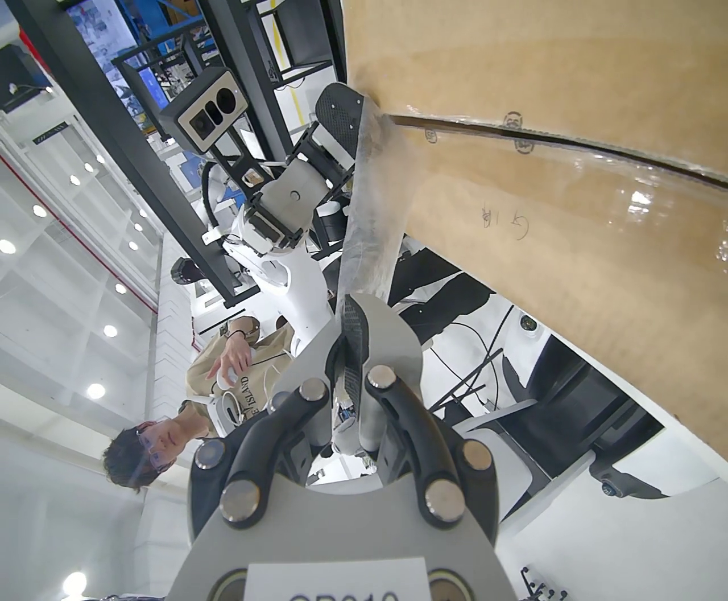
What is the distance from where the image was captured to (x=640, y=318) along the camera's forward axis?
0.381ft

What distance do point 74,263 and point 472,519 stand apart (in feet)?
18.563

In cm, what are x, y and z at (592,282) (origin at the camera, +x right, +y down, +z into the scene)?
(11.4, -0.9, 12.9)

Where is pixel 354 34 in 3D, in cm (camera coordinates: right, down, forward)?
(-0.3, -19.2, 18.5)

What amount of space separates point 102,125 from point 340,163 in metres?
0.593

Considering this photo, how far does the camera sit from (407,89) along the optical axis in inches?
6.68

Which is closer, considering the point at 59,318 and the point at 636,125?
the point at 636,125

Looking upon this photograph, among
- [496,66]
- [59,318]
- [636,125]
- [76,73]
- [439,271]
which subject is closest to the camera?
[636,125]

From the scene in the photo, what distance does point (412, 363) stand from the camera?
3.55 inches

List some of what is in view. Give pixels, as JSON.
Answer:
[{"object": "clear tape strip", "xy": [369, 226]}]

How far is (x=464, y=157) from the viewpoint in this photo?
15.9 centimetres

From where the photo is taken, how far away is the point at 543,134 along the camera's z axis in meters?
0.112

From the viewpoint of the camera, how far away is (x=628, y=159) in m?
0.089

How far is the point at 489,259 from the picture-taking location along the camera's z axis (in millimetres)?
193

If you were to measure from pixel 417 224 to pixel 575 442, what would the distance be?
78.9 centimetres

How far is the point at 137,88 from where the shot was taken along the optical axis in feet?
4.024

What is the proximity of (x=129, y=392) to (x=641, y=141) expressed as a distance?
5.193m

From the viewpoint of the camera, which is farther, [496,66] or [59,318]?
[59,318]
